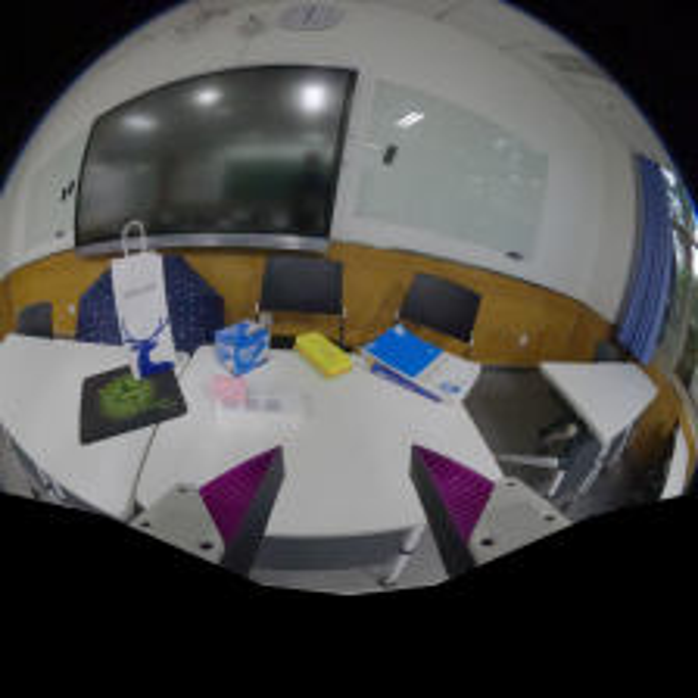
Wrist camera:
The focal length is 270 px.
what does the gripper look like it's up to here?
probably picking up or tidying tabletop items
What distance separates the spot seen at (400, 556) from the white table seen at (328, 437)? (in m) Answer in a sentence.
The distance of the spot seen at (400, 556) from the white table seen at (328, 437) is about 0.566 meters.
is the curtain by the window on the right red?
no, it's blue
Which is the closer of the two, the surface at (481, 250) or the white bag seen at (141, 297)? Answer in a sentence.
Between the surface at (481, 250) and the white bag seen at (141, 297), the one closer to the camera is the white bag seen at (141, 297).
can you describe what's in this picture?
it's a fisheye view of what looks like a meeting room or classroom, with white tables, dark chairs and a big screen on the wall beside a glassy board. on the tables there's a paper bag with a deer design, a dark mat, a blue and white box, a yellow item and some blue and white papers or booklets. two gripper fingers with purple ridged insides reach in from the bottom.
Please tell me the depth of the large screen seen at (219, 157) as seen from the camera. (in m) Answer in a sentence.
The camera is separated from the large screen seen at (219, 157) by 1.041 meters.
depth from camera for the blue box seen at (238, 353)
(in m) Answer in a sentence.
The blue box seen at (238, 353) has a depth from the camera of 0.585 meters.
